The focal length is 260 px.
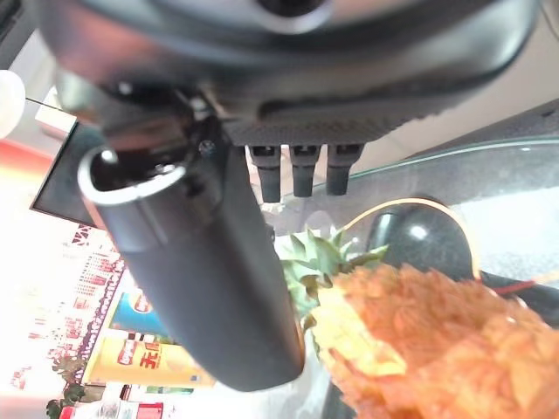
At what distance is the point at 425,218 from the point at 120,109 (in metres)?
0.25

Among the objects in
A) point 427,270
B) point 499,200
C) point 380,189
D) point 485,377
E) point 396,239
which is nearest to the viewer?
point 485,377

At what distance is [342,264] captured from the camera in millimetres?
197

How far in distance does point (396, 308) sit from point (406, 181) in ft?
0.57

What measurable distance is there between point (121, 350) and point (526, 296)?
17.96 inches

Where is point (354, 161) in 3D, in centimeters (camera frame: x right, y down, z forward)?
(3.3, -2.4, 11.5)

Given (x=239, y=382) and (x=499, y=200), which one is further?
(x=499, y=200)

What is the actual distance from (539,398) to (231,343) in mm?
114

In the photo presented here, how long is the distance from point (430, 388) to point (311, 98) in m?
0.13

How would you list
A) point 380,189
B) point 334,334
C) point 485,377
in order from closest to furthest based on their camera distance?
point 485,377 < point 334,334 < point 380,189

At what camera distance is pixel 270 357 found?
0.249ft

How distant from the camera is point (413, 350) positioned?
0.400ft

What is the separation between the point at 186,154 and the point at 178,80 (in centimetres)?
1.3

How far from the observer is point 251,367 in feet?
0.25

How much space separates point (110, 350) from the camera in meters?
0.37

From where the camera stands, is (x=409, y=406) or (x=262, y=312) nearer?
(x=262, y=312)

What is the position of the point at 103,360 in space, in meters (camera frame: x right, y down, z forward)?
(-0.240, 0.197, 0.360)

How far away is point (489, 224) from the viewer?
18.9cm

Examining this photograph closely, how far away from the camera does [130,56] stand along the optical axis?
1.65 inches

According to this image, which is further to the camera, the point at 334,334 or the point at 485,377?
the point at 334,334

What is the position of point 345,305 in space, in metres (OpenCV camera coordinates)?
(0.041, 0.054, 0.160)

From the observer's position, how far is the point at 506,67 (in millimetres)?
50

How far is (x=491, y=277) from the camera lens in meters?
0.18
